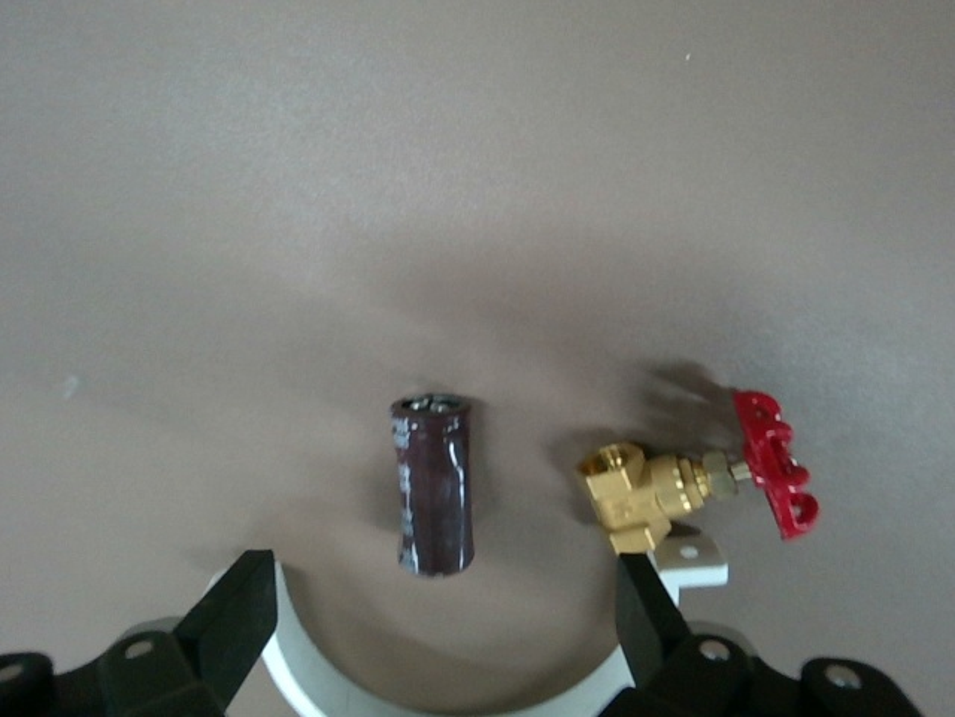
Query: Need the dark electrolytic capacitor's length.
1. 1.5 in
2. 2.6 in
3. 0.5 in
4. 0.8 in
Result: 2
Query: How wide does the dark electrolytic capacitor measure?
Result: 1.0 in.
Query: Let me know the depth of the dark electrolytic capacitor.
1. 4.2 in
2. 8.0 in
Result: 2
